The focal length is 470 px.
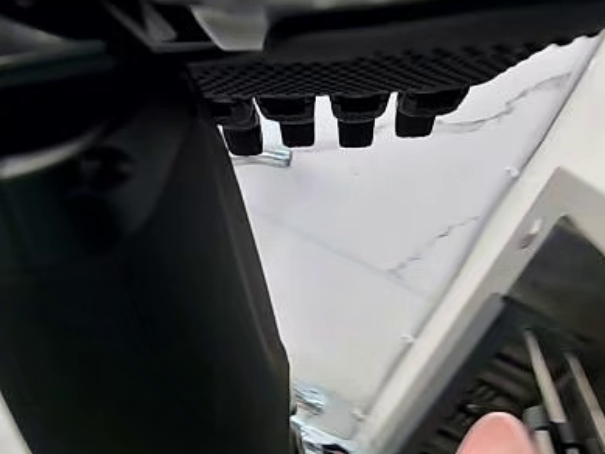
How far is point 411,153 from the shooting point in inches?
18.10

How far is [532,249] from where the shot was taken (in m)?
0.34

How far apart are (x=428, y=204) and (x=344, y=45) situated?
0.42 meters

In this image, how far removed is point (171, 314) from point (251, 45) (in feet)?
0.12

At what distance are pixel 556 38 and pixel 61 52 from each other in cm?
6.3

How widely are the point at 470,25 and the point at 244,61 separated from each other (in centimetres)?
3.2

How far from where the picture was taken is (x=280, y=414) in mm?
76

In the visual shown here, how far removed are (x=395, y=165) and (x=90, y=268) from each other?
0.44 meters

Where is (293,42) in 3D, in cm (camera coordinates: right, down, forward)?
(-0.1, -2.5, 6.4)

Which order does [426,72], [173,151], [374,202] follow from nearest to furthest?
[173,151] < [426,72] < [374,202]

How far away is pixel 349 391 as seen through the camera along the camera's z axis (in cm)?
54.9

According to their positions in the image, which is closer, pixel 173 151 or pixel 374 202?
pixel 173 151

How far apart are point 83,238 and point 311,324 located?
499 millimetres

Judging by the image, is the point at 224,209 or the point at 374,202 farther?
the point at 374,202

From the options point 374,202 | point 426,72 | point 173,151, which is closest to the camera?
point 173,151

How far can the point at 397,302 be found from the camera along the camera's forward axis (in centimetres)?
50.4

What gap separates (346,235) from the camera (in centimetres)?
49.6

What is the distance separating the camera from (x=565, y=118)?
38.3cm

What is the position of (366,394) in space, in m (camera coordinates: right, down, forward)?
(0.075, 0.195, 0.546)

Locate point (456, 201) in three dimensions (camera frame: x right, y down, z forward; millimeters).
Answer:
(153, -26, 462)

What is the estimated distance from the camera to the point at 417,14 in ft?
0.19

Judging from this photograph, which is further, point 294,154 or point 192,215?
point 294,154

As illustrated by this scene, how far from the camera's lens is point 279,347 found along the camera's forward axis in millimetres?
91
